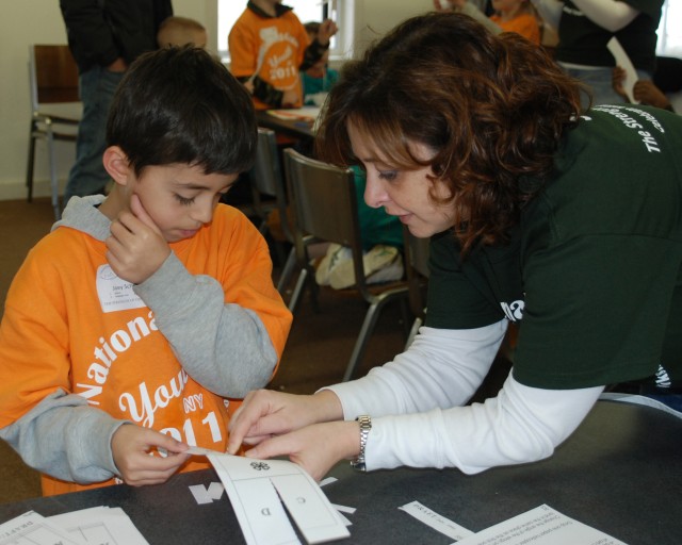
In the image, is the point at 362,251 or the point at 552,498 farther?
the point at 362,251

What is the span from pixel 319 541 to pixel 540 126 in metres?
0.55

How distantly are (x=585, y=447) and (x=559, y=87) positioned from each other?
0.48 meters

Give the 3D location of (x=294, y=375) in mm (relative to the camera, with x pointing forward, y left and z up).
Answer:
(3088, 171, -380)

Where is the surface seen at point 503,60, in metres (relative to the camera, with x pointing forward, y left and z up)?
(1.02, -0.20, 0.26)

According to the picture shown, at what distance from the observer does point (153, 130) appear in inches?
47.4

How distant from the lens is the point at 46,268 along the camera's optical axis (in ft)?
3.90

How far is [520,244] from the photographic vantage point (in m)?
1.09

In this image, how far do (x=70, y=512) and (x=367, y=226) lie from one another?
6.12 ft

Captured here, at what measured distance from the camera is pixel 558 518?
3.13ft

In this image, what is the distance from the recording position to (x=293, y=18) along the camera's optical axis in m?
4.58

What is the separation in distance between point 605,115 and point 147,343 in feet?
2.37

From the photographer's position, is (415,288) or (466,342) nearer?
(466,342)

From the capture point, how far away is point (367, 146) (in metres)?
1.07

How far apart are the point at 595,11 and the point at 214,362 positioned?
266cm

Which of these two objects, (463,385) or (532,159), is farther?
(463,385)

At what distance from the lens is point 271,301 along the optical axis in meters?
1.33

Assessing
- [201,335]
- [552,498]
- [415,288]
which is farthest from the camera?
[415,288]

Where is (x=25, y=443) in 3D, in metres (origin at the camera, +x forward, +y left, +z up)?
(1.12, 0.42, -0.23)

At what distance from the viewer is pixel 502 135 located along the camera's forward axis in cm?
100

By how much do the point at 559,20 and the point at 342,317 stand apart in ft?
5.37

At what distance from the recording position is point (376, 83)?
1054 millimetres

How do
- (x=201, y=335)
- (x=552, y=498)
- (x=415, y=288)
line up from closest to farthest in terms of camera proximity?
(x=552, y=498) → (x=201, y=335) → (x=415, y=288)
